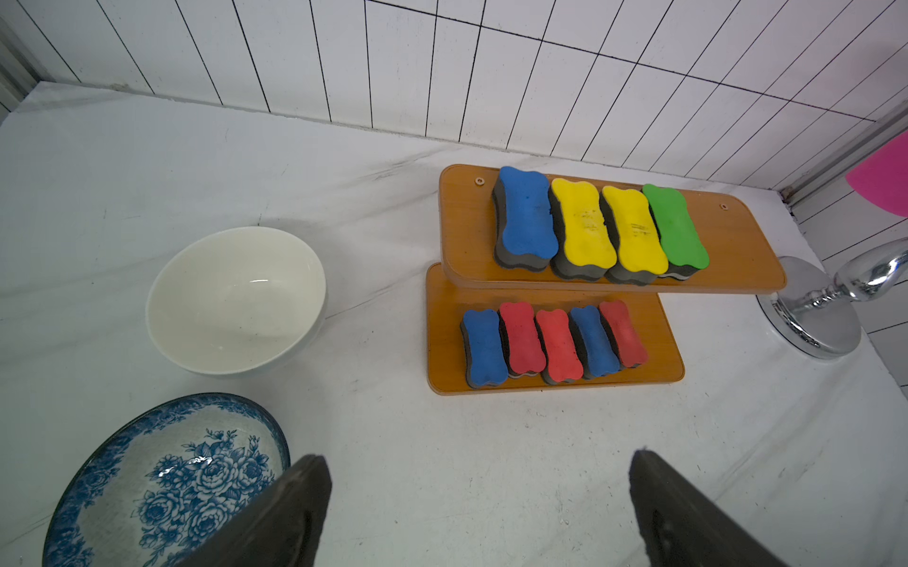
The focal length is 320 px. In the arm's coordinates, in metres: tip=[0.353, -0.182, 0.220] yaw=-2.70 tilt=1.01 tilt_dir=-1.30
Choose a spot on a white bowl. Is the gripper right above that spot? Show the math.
White bowl: pixel (236, 299)
Spot straight below the gripper: (410, 475)
Offset right in the image: about -0.170 m
Offset up in the image: about 0.132 m
Image right, in the arm's axes = (cos(yaw), sin(yaw)) = (cos(-2.70), sin(-2.70)) = (-0.904, -0.427)
Image up, in the arm's axes = (-sin(yaw), cos(yaw)) = (0.427, -0.904)
Move = offset right * image right + offset up * image up = -0.170 * (-0.904, -0.427) + 0.132 * (0.427, -0.904) = (0.210, -0.047) m
New position = tip + move = (0.353, -0.182) + (0.210, -0.047) = (0.563, -0.229) m
Length of the move = sqrt(0.210^2 + (-0.047)^2) = 0.215 m
Lined up (within 0.02 m)? 0.215 >= 0.02, so no
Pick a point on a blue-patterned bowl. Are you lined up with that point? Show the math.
Blue-patterned bowl: pixel (162, 485)
Spot straight below the gripper: (410, 475)
Offset right in the image: about -0.171 m
Offset up in the image: about -0.006 m
Image right, in the arm's axes = (cos(yaw), sin(yaw)) = (cos(-2.70), sin(-2.70)) = (-0.904, -0.427)
Image up, in the arm's axes = (-sin(yaw), cos(yaw)) = (0.427, -0.904)
Move = offset right * image right + offset up * image up = -0.171 * (-0.904, -0.427) + (-0.006) * (0.427, -0.904) = (0.152, 0.078) m
New position = tip + move = (0.353, -0.182) + (0.152, 0.078) = (0.505, -0.104) m
Length of the move = sqrt(0.152^2 + 0.078^2) = 0.171 m
Lined up (within 0.02 m)? 0.171 >= 0.02, so no
